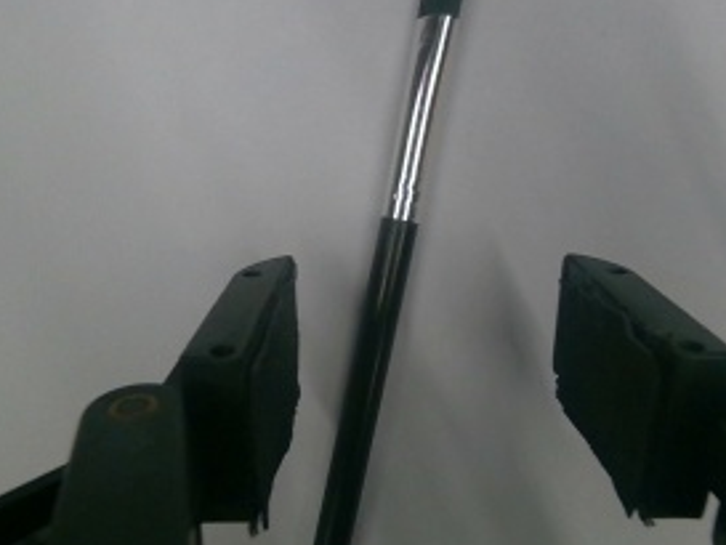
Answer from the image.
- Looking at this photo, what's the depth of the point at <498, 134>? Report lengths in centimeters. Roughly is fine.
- roughly 12 centimeters
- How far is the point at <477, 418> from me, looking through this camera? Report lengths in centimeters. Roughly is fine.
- roughly 12 centimeters
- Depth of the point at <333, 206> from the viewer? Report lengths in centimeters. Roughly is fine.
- roughly 12 centimeters
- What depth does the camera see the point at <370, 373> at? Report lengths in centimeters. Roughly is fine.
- roughly 12 centimeters
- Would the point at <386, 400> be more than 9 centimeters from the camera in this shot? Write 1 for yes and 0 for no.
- 1
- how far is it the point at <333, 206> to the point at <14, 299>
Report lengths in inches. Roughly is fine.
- roughly 3 inches
